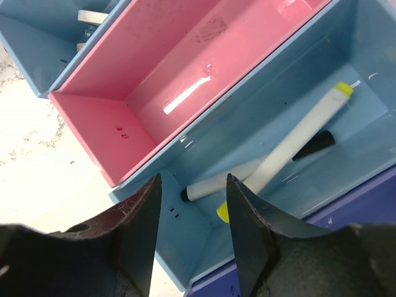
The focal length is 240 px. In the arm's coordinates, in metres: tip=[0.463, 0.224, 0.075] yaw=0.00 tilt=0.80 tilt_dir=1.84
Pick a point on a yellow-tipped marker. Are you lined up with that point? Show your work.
Yellow-tipped marker: at (296, 139)
Spot straight below the gripper: (211, 167)
Gap right in the image ≈ 0.064 m
Gap up in the image ≈ 0.025 m
Image right, in the arm's axes = (cos(yaw), sin(yaw)) = (cos(0.00), sin(0.00)) = (1.000, 0.000)
Image up, in the arm's axes = (-sin(yaw), cos(yaw)) = (0.000, 1.000)
Move = gap right · image right + gap up · image up = 0.064 · (1.000, 0.000) + 0.025 · (0.000, 1.000) = (0.064, 0.025) m
Target = tip + move = (0.463, 0.224) + (0.064, 0.025) = (0.527, 0.249) m
Distance to move = √(0.064² + 0.025²) = 0.069 m
Lined up (within 0.02 m)? 0.069 ≥ 0.02, so no
